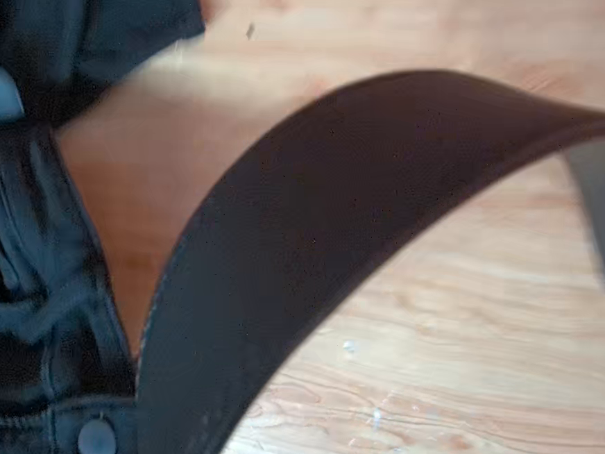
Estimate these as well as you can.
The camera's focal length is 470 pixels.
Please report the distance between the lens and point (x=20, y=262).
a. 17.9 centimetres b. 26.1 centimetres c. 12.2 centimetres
b.
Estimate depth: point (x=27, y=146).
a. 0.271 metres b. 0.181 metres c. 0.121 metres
a.
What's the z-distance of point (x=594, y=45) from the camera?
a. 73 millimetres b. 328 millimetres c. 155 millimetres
b.
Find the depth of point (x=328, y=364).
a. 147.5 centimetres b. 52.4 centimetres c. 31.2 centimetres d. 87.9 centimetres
c.
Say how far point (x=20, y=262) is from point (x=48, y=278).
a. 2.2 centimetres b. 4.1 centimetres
a.
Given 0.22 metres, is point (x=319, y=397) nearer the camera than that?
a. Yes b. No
b.
